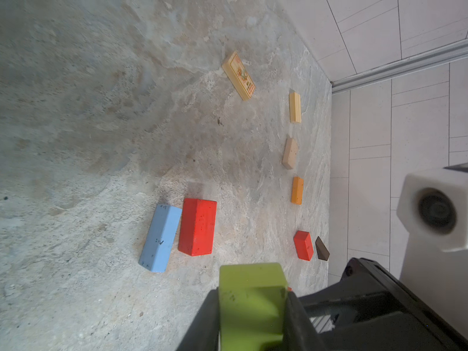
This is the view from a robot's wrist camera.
the light blue block at (x=156, y=252) grip opening = 1.1 inches
farther from lens, the red block at (x=199, y=210) or the lime green block at (x=253, y=285) = The red block
farther from camera (the light blue block at (x=156, y=252) vs the plain tan block at (x=290, y=151)) = The plain tan block
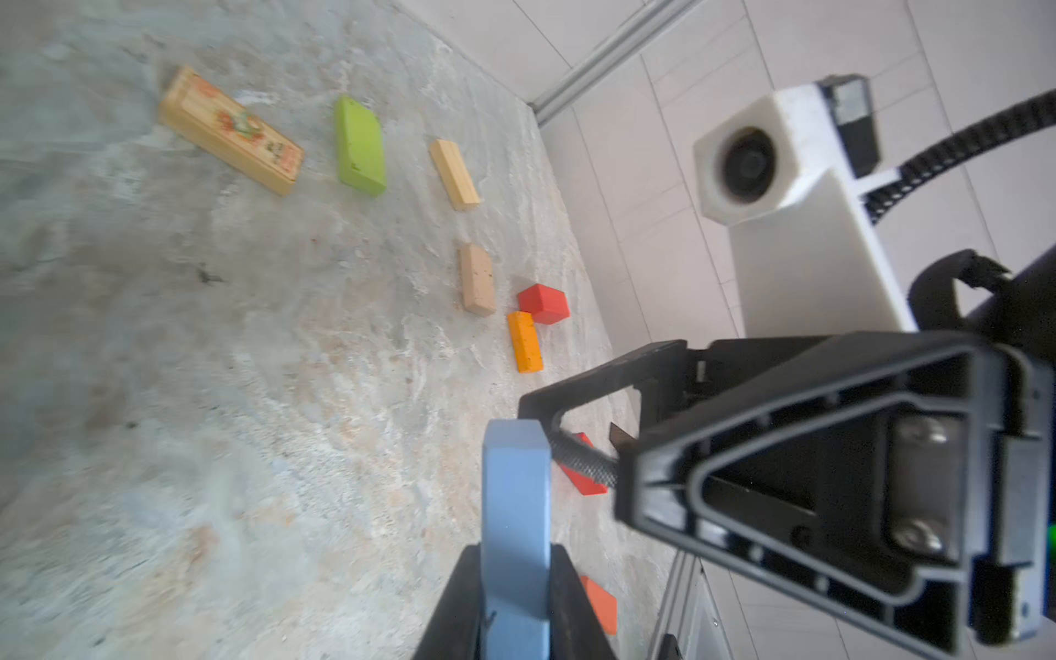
the lime green block at (x=361, y=154) grip opening = 1.3 inches
farther from lens, the light blue block at (x=507, y=603) or the lime green block at (x=361, y=154) = The lime green block
